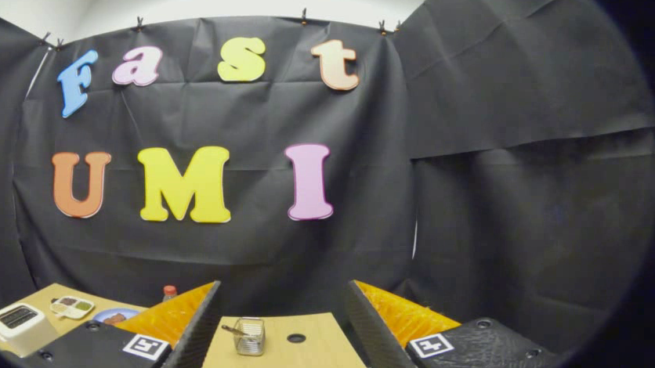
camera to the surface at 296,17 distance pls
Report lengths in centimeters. 91.6 centimeters
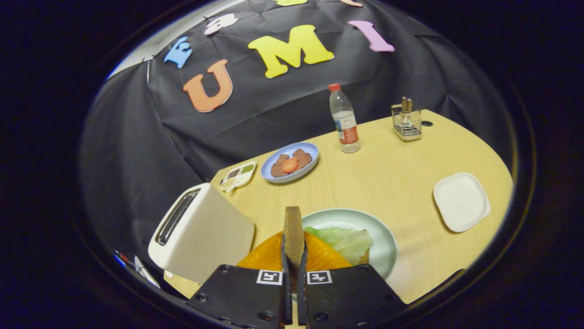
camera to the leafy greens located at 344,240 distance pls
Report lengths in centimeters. 18.6 centimeters
